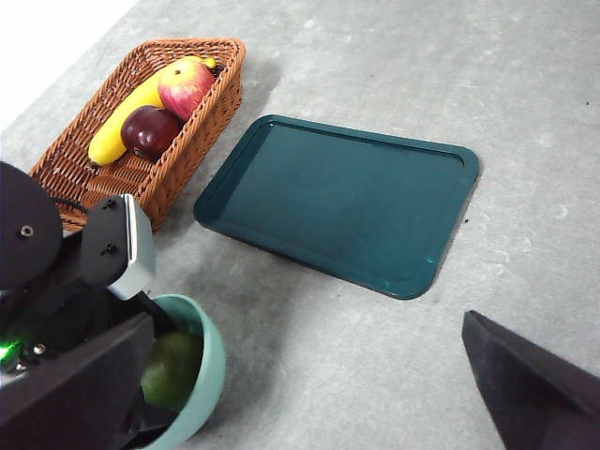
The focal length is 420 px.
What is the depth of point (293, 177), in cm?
45.0
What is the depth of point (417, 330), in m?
0.33
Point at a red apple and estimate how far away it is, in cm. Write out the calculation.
Location: (188, 79)
Opposite edges: (167, 109), (200, 60)
Size in the image = √((200 − 167)² + (109 − 60)²) = 59 px
True size ≈ 7.0 cm
Distance from the camera = focal length × true size ÷ size in the image = 420 × 7.0 ÷ 59 = 49.8 cm
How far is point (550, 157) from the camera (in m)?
0.38
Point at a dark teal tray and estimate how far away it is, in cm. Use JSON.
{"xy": [359, 205], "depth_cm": 40.4}
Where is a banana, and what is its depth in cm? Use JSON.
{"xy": [107, 147], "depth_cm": 50.1}
